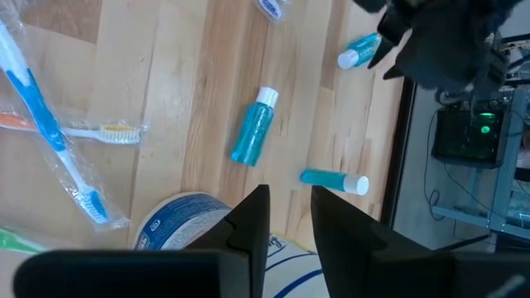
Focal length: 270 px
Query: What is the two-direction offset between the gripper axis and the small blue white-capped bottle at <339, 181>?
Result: right: 7.9 centimetres / down: 9.4 centimetres
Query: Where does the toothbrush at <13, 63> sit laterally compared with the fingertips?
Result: left: 18.0 centimetres
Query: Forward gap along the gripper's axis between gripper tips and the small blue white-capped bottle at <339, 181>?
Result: around 19.4 centimetres
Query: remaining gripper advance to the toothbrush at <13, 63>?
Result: around 9.3 centimetres
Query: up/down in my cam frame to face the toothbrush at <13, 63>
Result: up
